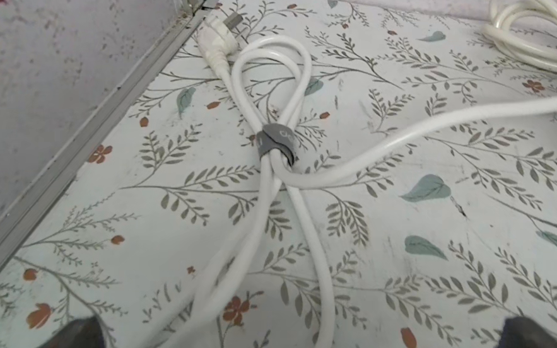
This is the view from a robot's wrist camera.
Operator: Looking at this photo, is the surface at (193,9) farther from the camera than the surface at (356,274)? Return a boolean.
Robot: true
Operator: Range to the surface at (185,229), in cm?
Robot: about 25.2 cm
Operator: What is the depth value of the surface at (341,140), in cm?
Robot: about 28.5 cm
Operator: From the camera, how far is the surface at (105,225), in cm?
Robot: about 25.9 cm
